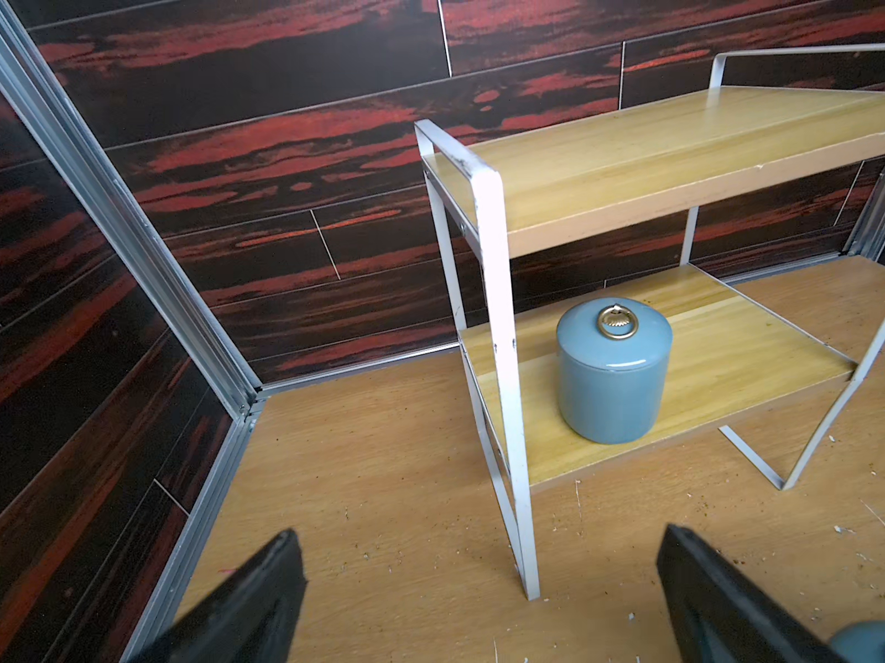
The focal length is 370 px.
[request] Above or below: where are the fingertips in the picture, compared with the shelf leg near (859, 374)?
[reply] Below
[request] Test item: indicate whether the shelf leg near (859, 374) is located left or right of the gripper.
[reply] Right
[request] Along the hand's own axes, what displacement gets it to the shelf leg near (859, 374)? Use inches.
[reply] 11.6 inches to the right; 2.6 inches down; 7.1 inches forward
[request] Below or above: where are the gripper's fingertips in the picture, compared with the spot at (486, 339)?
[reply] Below
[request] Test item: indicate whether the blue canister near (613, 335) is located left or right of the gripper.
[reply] Right
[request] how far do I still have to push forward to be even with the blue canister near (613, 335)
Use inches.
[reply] About 5.7 inches
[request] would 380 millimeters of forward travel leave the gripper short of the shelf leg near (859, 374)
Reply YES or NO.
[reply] NO
